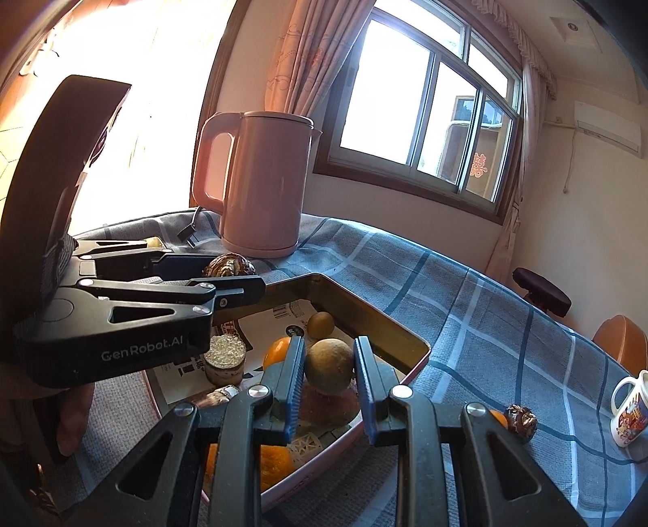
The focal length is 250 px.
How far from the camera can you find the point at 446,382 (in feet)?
0.697

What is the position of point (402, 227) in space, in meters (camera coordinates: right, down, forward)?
(0.464, -0.315, 1.447)

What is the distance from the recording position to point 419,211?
1.435 metres

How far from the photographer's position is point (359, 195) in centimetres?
123.3

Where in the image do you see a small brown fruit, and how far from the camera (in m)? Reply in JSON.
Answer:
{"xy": [320, 323], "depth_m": 0.237}

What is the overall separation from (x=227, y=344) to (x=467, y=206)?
1.897 m

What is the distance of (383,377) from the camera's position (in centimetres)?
8.8

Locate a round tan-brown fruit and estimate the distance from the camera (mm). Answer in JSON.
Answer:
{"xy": [328, 365], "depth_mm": 106}

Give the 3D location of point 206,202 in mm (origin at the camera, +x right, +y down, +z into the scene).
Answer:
(-199, -127, 364)

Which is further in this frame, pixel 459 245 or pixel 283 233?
pixel 459 245

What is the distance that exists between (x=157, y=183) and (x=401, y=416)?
3.912ft

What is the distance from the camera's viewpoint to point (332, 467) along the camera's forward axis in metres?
0.130

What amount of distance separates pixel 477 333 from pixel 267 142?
15.92 inches

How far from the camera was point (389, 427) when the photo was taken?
0.066 metres

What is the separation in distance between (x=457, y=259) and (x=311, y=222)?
67.30 inches

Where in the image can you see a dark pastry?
(520,422)

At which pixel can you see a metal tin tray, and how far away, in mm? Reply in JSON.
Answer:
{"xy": [388, 324], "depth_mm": 224}

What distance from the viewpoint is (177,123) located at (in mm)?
760

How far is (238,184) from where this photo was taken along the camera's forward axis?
350 mm

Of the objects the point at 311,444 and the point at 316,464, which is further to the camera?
the point at 311,444
